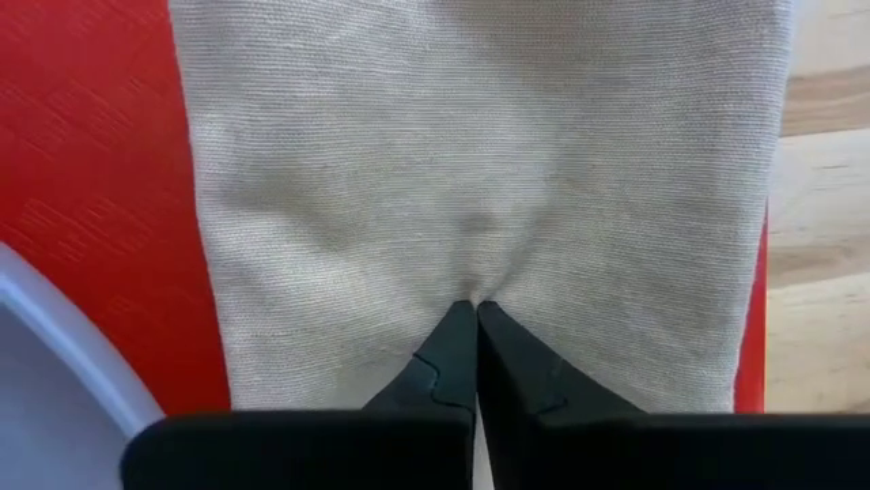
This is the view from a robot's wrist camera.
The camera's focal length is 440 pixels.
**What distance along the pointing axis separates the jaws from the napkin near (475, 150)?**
0.9cm

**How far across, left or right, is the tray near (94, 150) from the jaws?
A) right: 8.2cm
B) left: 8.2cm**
B

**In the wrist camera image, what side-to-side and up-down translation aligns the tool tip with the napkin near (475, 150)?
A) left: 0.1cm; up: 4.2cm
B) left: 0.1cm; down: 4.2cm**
A

